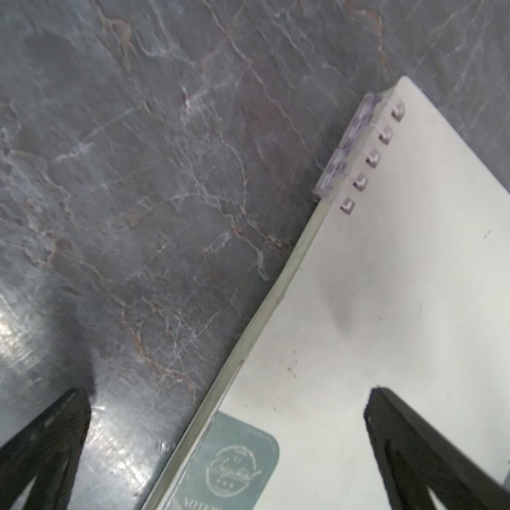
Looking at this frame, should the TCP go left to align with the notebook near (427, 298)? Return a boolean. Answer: False
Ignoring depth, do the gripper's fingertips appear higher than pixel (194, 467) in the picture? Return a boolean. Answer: True
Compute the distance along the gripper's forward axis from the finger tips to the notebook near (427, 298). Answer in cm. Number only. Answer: 4.0
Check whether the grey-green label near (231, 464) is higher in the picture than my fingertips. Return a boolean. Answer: False
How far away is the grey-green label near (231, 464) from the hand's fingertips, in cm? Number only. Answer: 3.2
